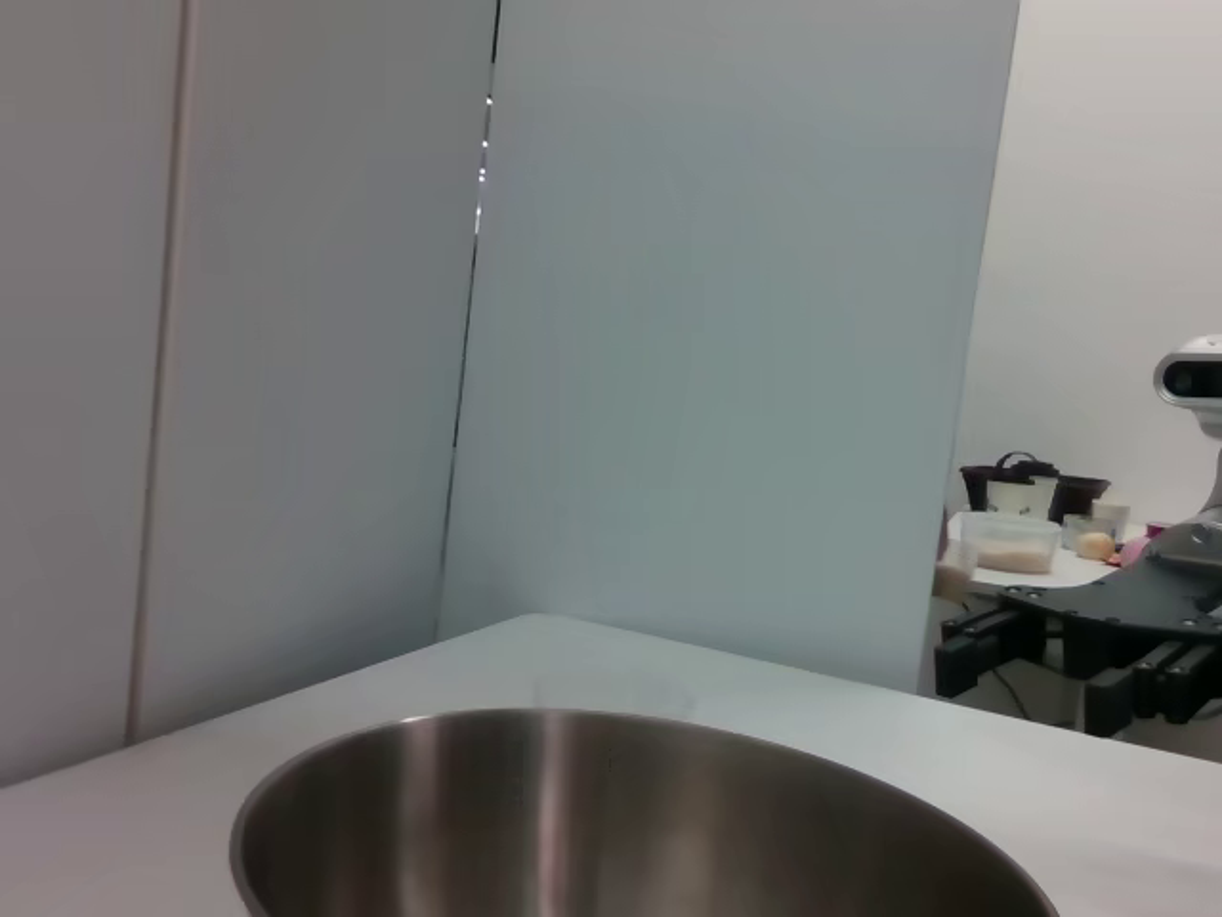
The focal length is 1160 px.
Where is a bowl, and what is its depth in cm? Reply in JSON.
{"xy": [482, 812], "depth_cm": 38.7}
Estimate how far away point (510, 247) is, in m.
0.931
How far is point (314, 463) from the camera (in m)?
0.744
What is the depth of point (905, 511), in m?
0.836
